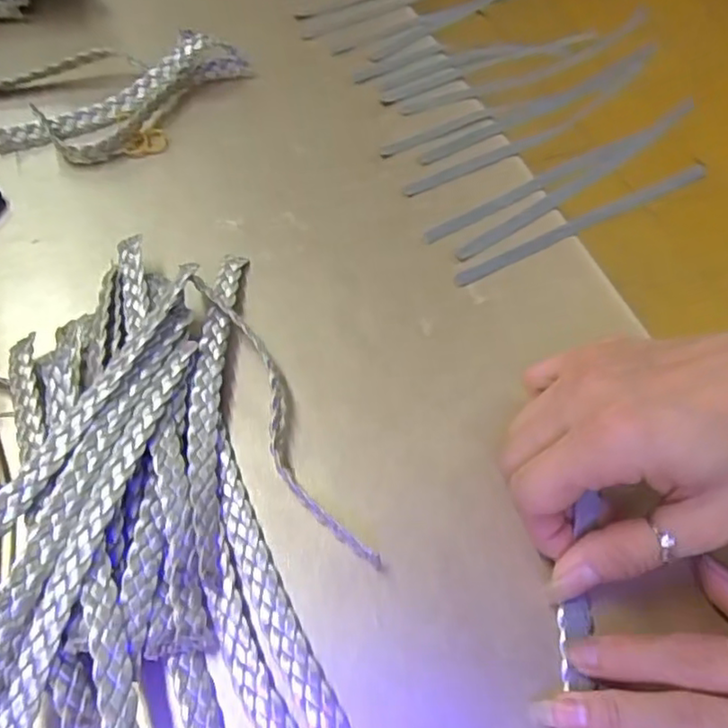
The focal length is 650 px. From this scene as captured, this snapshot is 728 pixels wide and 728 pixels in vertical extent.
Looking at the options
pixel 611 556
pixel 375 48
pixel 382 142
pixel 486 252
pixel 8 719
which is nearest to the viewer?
pixel 8 719

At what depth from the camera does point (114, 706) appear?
20.0 cm

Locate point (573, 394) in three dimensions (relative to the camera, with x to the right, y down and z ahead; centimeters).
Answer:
(7.6, 1.1, 24.3)

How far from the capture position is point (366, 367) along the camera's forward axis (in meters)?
0.309

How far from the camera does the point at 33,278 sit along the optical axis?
0.327 meters

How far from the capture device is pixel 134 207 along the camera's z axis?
360 millimetres

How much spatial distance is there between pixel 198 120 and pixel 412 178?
13.7 centimetres

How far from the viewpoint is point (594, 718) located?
0.718 ft

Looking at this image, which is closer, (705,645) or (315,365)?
(705,645)

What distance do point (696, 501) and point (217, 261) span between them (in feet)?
0.792

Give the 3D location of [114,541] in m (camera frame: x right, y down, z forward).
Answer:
(-0.096, 0.068, 0.243)

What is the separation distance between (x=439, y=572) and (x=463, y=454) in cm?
5.2

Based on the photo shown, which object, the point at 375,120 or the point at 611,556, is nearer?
the point at 611,556

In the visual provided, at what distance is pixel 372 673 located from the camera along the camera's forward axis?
0.236 meters

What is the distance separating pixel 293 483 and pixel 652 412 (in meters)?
0.136

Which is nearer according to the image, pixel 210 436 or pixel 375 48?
pixel 210 436

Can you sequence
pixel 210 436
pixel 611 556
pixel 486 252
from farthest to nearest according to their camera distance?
pixel 486 252
pixel 210 436
pixel 611 556

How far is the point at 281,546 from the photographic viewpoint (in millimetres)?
257

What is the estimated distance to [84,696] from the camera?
0.210 metres

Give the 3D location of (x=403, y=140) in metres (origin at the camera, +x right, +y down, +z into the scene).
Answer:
(0.023, -0.131, 0.391)

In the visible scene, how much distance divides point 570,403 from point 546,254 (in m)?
0.128

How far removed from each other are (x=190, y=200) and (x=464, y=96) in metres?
0.182

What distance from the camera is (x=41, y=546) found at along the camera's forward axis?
0.227 m
